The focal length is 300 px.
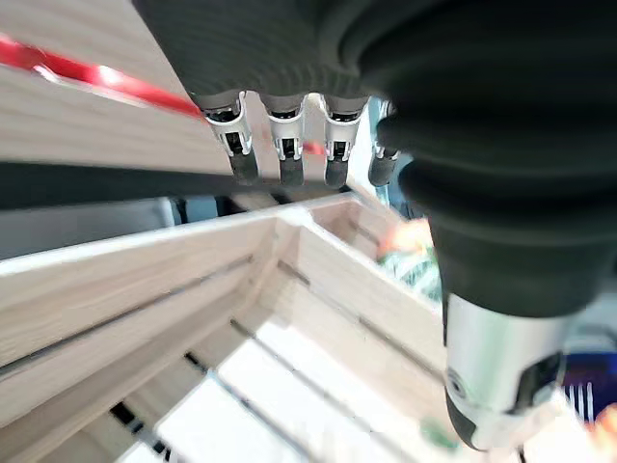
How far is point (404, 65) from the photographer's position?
0.053 m

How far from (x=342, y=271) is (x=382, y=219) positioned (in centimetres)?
48.3

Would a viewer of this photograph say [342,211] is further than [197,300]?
Yes

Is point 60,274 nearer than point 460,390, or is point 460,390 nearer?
point 460,390

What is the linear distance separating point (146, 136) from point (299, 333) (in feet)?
0.954

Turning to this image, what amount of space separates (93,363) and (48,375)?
3.0cm

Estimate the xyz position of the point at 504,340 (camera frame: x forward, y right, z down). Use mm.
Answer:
(76, 47, 23)

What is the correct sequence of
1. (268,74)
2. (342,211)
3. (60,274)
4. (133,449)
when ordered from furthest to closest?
1. (342,211)
2. (133,449)
3. (60,274)
4. (268,74)

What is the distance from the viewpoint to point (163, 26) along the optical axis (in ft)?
0.222

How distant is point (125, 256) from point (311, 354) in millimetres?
265

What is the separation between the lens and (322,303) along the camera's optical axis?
40.1 cm

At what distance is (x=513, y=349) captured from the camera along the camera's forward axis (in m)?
0.076

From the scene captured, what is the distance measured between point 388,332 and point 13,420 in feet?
1.116

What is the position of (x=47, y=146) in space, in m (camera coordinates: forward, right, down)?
(0.174, -0.154, -0.060)

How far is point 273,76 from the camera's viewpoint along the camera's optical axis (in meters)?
0.078

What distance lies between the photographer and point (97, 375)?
0.227 m

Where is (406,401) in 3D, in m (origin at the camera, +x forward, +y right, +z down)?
(0.386, 0.116, 0.194)

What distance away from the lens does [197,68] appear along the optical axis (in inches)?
3.14

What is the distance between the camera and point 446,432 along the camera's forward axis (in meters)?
0.368

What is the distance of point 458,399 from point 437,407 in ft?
1.100

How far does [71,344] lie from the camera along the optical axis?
0.202 m

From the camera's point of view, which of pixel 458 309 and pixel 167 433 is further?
pixel 167 433

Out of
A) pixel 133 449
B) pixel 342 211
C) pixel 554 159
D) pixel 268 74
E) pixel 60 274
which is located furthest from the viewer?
pixel 342 211
